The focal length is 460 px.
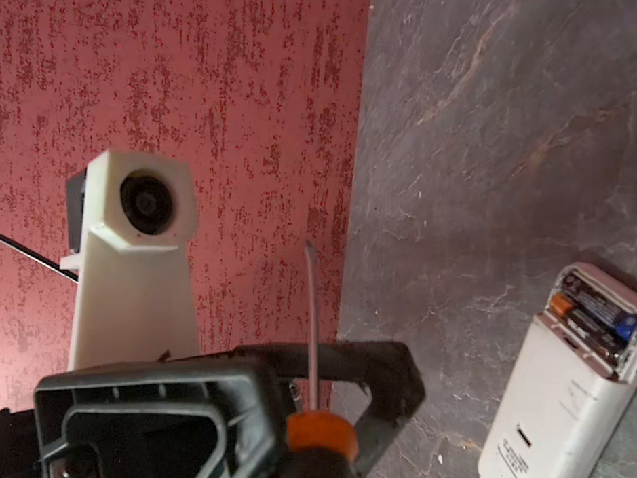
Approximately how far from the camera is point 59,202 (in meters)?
0.636

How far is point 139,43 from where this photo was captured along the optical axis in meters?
0.646

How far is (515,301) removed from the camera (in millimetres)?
271

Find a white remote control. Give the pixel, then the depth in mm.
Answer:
(565, 434), 200 mm

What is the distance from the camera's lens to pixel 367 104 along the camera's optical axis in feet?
1.979

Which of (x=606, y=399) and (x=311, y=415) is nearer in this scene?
(x=311, y=415)

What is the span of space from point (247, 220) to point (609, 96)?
52.5cm

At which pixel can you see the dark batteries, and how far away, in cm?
(595,320), 19.8 cm

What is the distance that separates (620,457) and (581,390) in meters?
0.031

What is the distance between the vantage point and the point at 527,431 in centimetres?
22.4

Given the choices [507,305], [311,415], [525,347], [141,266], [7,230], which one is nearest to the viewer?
[311,415]

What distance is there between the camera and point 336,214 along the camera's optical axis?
712mm

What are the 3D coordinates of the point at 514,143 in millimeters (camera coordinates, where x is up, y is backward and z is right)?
(53, -291, 120)

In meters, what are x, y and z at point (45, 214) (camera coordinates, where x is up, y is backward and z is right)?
(0.028, -0.632, -0.377)

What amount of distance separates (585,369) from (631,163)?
0.281 feet

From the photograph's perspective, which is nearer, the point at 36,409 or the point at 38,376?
the point at 36,409

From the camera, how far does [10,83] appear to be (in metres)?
0.617

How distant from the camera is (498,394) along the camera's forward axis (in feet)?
0.908

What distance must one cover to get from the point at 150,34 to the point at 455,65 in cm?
44.8
